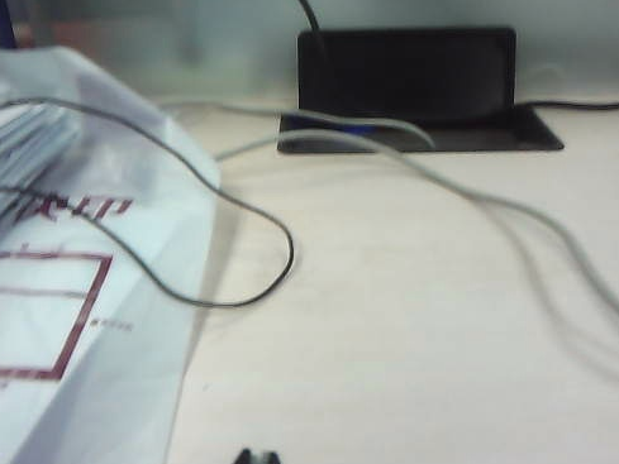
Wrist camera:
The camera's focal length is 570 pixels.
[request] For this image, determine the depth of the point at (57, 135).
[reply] It's 41.9 centimeters away.
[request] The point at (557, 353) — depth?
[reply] About 30.7 centimeters from the camera.
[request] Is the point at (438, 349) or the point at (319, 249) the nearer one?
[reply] The point at (438, 349) is closer to the camera.
